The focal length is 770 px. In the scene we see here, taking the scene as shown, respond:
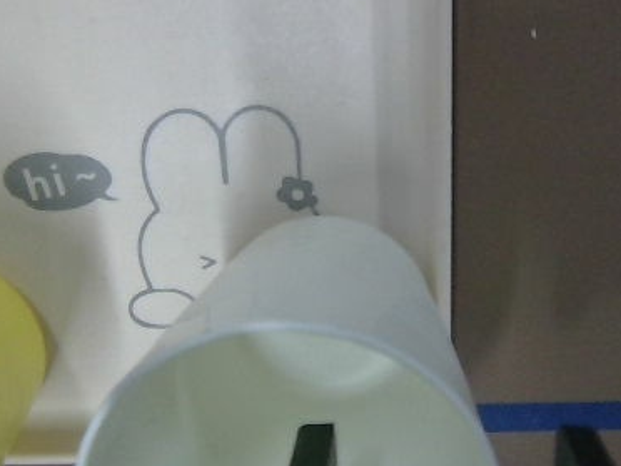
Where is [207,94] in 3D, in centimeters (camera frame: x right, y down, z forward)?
(-2.6, -3.6, 20.1)

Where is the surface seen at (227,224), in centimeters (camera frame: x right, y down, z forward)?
(-2.2, -0.2, 21.3)

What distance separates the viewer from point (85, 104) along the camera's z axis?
205mm

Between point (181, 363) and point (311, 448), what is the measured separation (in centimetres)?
5.4

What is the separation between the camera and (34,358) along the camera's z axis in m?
0.219

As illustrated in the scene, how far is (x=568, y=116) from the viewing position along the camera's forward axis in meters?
0.194

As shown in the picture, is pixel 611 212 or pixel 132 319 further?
pixel 132 319

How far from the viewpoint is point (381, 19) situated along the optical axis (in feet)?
0.617

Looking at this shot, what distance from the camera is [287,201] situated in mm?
209

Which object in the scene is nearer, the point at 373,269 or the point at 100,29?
the point at 373,269

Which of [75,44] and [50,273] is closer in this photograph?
[75,44]

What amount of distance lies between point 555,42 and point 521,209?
45 millimetres

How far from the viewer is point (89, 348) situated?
0.759 feet

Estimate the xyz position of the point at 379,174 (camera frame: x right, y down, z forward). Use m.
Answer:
(0.018, -0.015, 0.203)

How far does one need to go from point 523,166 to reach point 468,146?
0.052 feet

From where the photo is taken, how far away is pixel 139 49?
198 mm

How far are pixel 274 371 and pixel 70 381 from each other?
0.195ft

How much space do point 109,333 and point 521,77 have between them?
0.442 ft

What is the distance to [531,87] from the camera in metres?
0.193

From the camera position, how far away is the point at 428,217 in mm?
204

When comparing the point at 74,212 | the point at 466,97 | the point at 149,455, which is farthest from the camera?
the point at 74,212

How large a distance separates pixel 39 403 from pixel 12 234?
5.2 centimetres

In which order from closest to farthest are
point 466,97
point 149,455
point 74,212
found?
point 149,455 → point 466,97 → point 74,212
